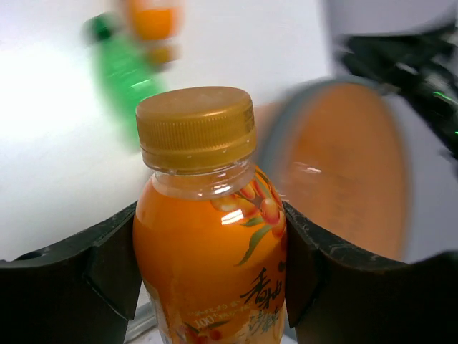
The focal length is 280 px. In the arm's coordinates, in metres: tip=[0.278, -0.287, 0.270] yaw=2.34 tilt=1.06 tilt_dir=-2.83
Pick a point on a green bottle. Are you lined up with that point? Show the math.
Green bottle: pixel (127, 80)
Spot straight below the gripper: (92, 189)
Gap right in the image ≈ 0.030 m
Gap up in the image ≈ 0.135 m
Image right, in the arm's axes = (cos(yaw), sin(yaw)) = (cos(2.34), sin(2.34)) = (-0.696, 0.718)
Image up, in the arm's axes = (-sin(yaw), cos(yaw)) = (-0.718, -0.696)
Move = gap right × image right + gap up × image up = 0.030 × (-0.696, 0.718) + 0.135 × (-0.718, -0.696) = (-0.118, -0.072) m
New position = tip + move = (0.278, -0.287) + (-0.118, -0.072) = (0.160, -0.359) m
Distance to move = √((-0.118)² + (-0.072)²) = 0.138 m
Lined up (within 0.02 m)? 0.138 ≥ 0.02, so no
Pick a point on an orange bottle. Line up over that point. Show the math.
Orange bottle: pixel (154, 18)
Spot straight below the gripper: (92, 189)
Gap right in the image ≈ 0.053 m
Gap up in the image ≈ 0.210 m
Image right, in the arm's axes = (cos(yaw), sin(yaw)) = (cos(2.34), sin(2.34)) = (-0.696, 0.718)
Image up, in the arm's axes = (-sin(yaw), cos(yaw)) = (-0.718, -0.696)
Move = gap right × image right + gap up × image up = 0.053 × (-0.696, 0.718) + 0.210 × (-0.718, -0.696) = (-0.188, -0.108) m
New position = tip + move = (0.278, -0.287) + (-0.188, -0.108) = (0.090, -0.395) m
Distance to move = √((-0.188)² + (-0.108)²) = 0.217 m
Lined up before the move (within 0.02 m)? 0.217 ≥ 0.02, so no
